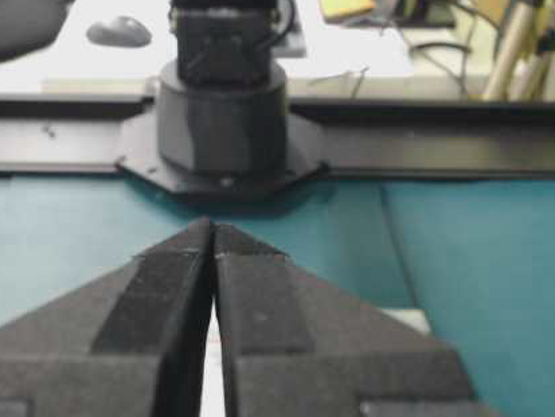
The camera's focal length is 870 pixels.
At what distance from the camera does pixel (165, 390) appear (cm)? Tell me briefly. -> Roughly 9.7 centimeters.
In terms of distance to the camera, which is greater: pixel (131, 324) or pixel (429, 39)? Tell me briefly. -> It's pixel (429, 39).
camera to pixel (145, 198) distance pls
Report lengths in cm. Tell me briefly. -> Roughly 77.4 centimeters.
